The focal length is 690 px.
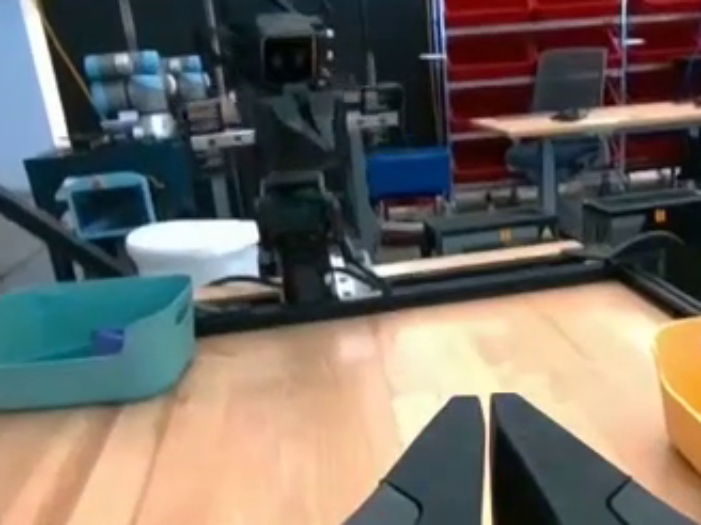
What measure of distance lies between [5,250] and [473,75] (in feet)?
8.09

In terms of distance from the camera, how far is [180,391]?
651mm

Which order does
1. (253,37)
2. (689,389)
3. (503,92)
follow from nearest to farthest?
(689,389) → (253,37) → (503,92)

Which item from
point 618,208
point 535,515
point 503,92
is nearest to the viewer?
point 535,515

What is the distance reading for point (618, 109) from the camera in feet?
11.32

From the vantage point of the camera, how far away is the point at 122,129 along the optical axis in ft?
8.95

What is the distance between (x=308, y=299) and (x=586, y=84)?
3121 mm

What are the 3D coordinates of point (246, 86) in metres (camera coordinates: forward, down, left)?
(0.600, -0.146, 0.085)

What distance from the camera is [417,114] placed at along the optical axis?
12.685 ft

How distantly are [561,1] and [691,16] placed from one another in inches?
28.00

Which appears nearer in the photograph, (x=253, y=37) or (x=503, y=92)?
(x=253, y=37)

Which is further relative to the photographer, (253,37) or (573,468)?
(253,37)

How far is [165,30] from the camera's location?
3828 millimetres

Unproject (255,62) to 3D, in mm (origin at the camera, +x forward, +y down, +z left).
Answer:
(581, -160, 75)

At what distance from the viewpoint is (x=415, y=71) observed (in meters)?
3.86

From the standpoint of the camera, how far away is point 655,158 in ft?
12.03

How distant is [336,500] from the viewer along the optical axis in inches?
18.05

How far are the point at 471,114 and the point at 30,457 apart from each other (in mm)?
3439

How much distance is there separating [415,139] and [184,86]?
1486 millimetres

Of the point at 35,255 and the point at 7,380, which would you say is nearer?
the point at 7,380

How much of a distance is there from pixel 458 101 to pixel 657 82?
1096 mm

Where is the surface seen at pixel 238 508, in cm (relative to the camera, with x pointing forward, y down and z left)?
(46.3, 16.5, 7.4)

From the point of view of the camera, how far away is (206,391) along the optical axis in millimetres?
644
